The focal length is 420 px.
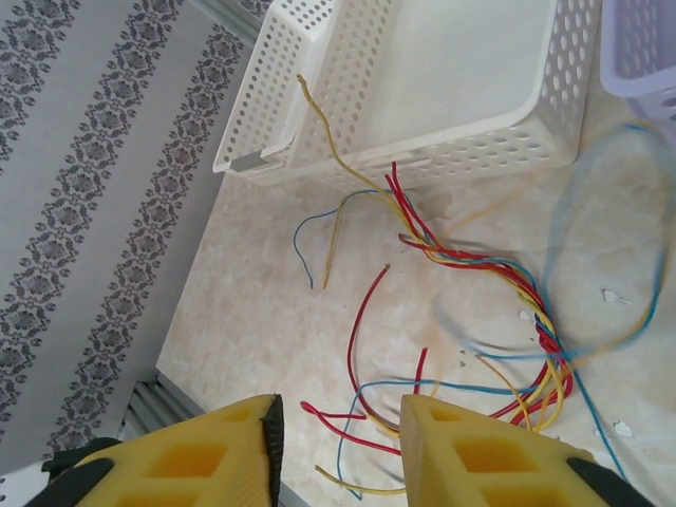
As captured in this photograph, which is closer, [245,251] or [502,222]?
[502,222]

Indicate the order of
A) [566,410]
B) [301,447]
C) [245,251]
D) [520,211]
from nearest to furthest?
[566,410] < [520,211] < [301,447] < [245,251]

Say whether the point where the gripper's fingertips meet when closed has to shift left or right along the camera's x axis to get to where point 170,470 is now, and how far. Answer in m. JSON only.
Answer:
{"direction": "left", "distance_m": 0.029}

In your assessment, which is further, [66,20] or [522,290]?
[66,20]

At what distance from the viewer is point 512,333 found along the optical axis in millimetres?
276

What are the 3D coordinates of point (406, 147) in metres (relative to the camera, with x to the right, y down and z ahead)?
(0.048, -0.078, 0.292)

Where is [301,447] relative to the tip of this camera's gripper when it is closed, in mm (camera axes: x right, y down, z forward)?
(-35, 142, 295)

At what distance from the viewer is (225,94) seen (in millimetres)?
840

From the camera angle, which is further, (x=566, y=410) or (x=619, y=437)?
(x=566, y=410)

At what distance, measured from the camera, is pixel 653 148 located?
0.249 metres

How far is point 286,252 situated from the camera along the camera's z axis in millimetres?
523

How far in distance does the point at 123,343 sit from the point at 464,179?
0.674 metres

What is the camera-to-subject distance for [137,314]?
758 mm

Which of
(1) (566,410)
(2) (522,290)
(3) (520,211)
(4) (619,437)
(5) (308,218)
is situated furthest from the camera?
(5) (308,218)

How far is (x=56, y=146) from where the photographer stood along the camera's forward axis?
26.22 inches

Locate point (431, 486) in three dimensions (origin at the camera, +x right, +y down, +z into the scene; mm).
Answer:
(15, 37, 67)

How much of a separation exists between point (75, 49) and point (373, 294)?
664 millimetres

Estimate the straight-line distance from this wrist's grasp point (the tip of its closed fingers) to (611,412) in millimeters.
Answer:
201

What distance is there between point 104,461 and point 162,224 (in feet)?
2.549

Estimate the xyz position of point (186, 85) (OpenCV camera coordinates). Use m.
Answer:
(-0.290, -0.331, 0.789)

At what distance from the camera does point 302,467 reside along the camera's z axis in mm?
378

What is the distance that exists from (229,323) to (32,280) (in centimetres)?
35.4

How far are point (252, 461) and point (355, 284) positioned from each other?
339 millimetres

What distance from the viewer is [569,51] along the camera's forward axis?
25.2cm

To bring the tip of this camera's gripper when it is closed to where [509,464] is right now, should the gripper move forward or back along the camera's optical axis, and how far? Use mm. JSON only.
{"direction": "back", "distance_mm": 23}

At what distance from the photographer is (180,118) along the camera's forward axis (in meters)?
0.786

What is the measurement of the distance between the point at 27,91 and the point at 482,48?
26.37 inches
